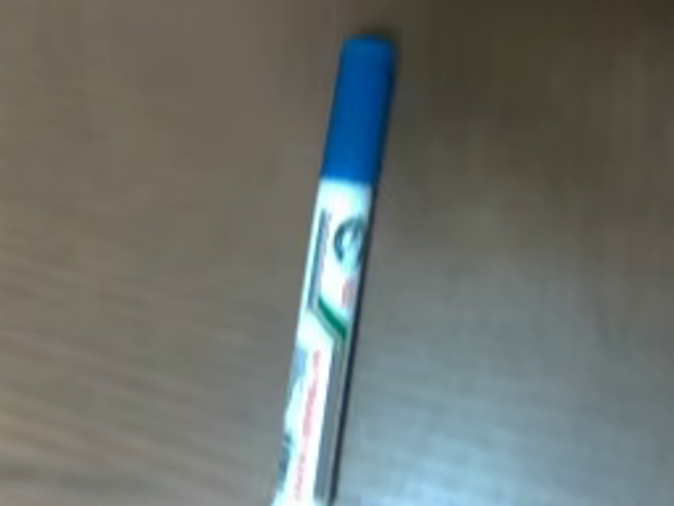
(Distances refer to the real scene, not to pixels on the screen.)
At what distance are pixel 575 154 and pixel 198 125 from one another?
10.9cm

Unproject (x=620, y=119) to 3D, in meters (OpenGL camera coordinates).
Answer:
(0.076, 0.035, -0.227)

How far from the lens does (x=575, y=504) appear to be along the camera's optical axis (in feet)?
0.752

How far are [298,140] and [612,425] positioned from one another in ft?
0.389

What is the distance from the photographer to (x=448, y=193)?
239 mm

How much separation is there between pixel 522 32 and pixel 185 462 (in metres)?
0.158

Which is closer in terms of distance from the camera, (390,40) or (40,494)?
(390,40)

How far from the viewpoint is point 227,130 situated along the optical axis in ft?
0.838

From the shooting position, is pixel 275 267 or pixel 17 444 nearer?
pixel 275 267

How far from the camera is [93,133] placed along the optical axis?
0.266 meters

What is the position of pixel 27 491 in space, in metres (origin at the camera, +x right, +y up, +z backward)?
(-0.099, -0.076, -0.272)

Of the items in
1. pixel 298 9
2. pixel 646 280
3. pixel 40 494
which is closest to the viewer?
pixel 646 280

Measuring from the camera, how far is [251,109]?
254mm

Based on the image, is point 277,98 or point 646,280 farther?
point 277,98

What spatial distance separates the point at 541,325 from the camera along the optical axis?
0.762 feet

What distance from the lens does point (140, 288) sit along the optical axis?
10.32 inches

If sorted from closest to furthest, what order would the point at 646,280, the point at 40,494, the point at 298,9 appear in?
1. the point at 646,280
2. the point at 298,9
3. the point at 40,494

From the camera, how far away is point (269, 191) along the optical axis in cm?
25.2

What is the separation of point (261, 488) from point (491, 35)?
5.73 inches

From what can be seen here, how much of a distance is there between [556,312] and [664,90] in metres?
0.065

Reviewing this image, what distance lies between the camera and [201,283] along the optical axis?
25.7cm

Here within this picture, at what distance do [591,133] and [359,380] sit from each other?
94mm

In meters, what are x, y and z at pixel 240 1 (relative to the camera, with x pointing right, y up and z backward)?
(-0.028, 0.073, -0.255)
